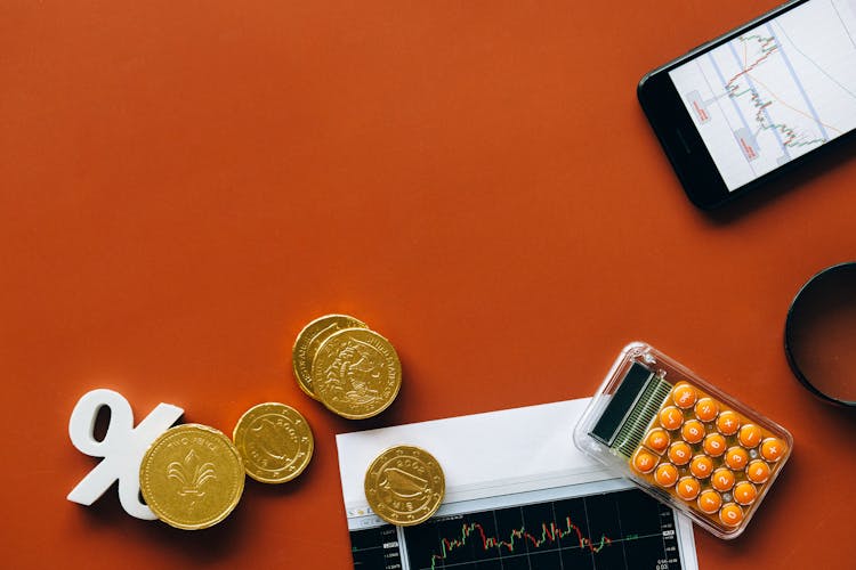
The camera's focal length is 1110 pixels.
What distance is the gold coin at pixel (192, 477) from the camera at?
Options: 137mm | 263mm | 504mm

504mm

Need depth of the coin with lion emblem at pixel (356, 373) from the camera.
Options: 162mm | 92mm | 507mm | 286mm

507mm

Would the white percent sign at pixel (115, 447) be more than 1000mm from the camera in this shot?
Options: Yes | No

No

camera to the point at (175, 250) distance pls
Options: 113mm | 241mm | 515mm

515mm

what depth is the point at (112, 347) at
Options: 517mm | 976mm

517mm

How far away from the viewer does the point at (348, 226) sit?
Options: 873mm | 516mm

516mm

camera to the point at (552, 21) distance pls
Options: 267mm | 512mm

512mm

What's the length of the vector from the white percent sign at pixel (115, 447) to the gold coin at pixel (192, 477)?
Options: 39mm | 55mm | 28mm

39mm

